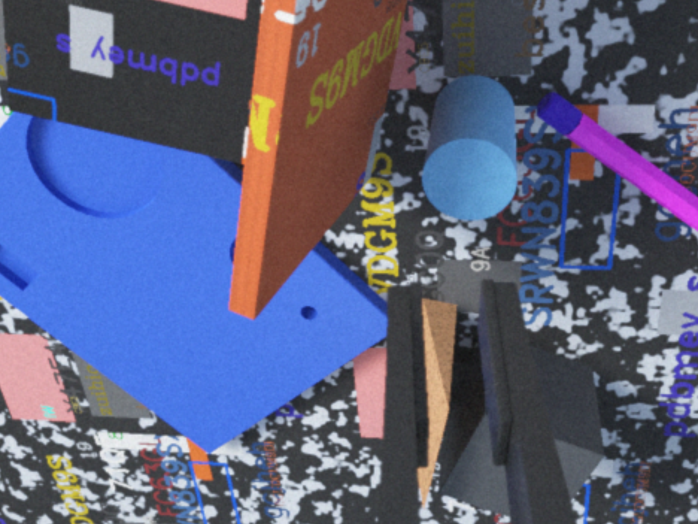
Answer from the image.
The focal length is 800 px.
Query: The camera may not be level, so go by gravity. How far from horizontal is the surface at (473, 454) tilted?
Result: About 1 degree
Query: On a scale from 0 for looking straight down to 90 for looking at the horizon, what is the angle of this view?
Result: About 37 degrees
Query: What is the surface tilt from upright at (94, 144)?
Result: About 90 degrees
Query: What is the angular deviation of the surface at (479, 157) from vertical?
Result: About 90 degrees
